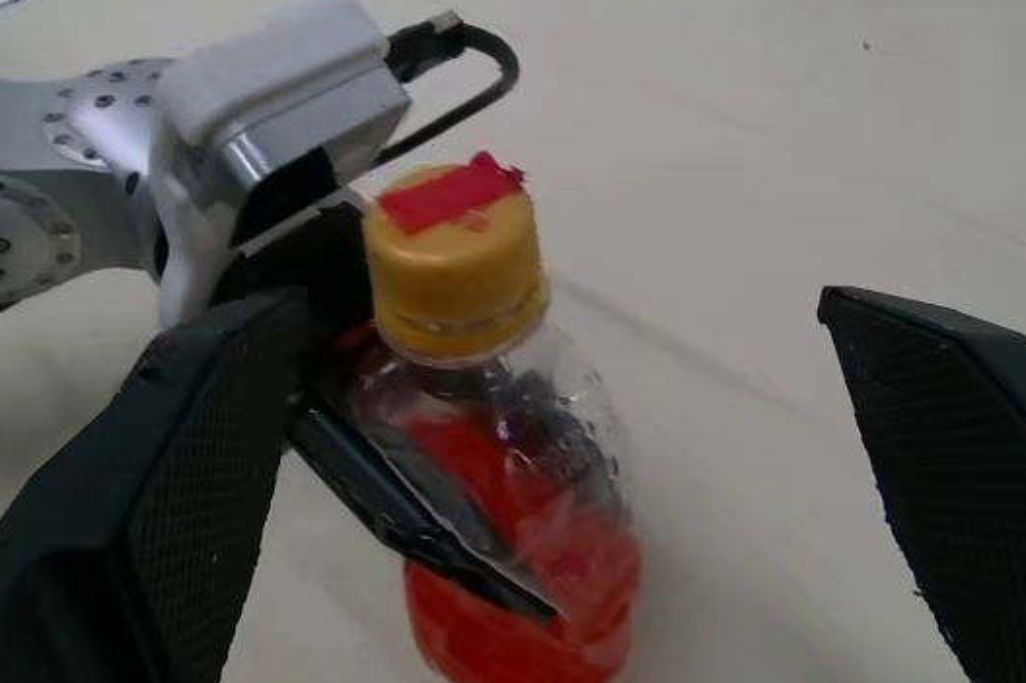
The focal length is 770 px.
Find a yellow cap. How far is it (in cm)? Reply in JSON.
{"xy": [458, 287], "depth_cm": 12.4}
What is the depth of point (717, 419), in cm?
27.3
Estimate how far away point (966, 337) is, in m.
0.076
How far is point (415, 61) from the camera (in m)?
0.186
